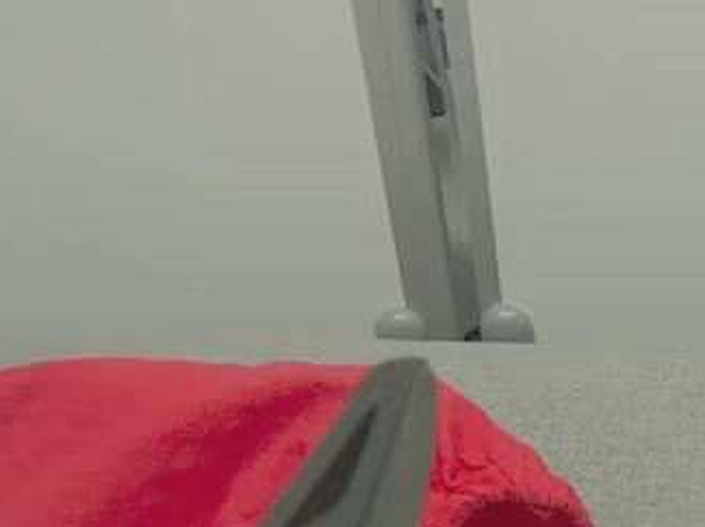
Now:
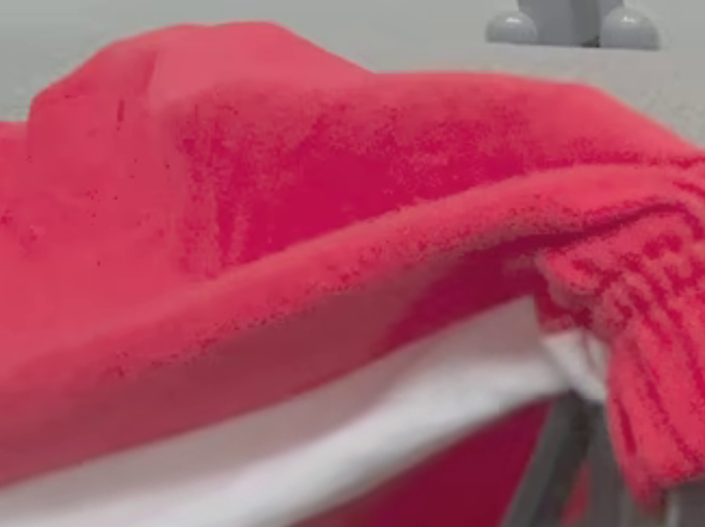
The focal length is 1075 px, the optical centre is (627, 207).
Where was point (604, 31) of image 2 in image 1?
[483, 324]
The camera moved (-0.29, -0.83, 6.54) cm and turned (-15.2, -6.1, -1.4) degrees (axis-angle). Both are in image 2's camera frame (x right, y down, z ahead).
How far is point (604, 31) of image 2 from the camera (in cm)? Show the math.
In image 1: (483, 324)
Lens distortion: small
With the camera's turn undone = (483, 324) rotated by (15.2, 6.1, 1.4) degrees = (599, 35)
Disparity in x = 599 - 604 = -5 px, too small to triangulate
Depth ~ 71.2 cm
